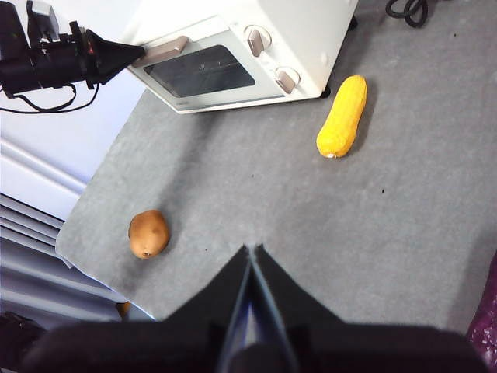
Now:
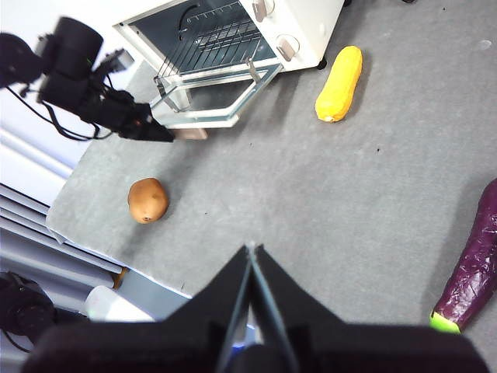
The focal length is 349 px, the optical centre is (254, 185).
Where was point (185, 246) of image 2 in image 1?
[185, 284]
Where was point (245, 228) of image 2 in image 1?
hidden
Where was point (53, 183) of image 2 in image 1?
[68, 199]
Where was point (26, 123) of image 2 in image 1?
[41, 142]
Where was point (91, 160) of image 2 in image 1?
[98, 184]
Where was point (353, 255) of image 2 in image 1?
[355, 309]
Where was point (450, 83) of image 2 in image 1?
[461, 119]
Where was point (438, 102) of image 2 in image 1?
[447, 140]
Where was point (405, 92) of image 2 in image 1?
[412, 127]
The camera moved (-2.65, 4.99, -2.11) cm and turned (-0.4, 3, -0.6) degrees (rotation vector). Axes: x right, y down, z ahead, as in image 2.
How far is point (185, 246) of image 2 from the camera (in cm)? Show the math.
In image 1: (185, 284)
Lens distortion: small
With the camera's turn undone = (185, 284) rotated by (0.4, -3, 0.6) degrees = (165, 282)
Disparity in y = 282 − 246 = 36 px
Pixels from centre = 282 − 185 = 97 px
Depth = (focal length × move down − pixels from centre × move ahead) ÷ disparity = (349 × 4.99 − 97 × (-2.11)) ÷ 36 = (1741.51 − (-204.67)) ÷ 36 = 1946.18 ÷ 36 = 54.1 cm
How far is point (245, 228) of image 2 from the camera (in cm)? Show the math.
In image 1: hidden, so can't triangulate
Depth by eye ≈ 49.6 cm
